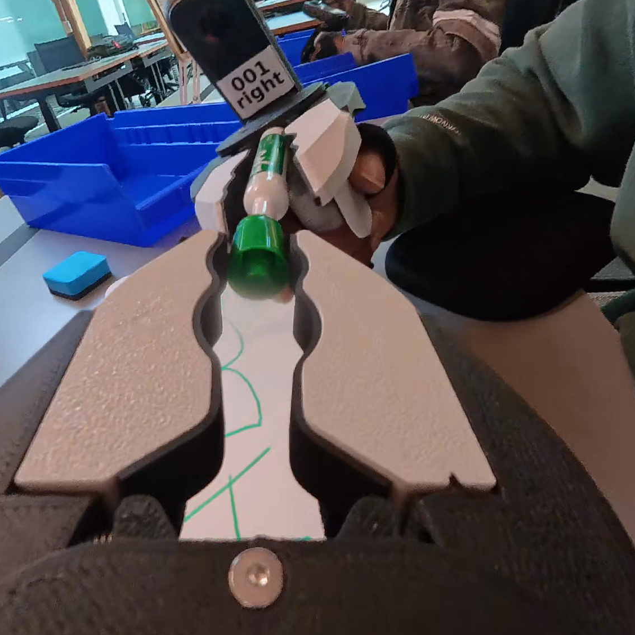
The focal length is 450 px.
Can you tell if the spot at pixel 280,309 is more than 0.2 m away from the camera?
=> Yes.
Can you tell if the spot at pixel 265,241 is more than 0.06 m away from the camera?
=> Yes.
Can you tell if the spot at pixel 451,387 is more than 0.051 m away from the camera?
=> Yes.
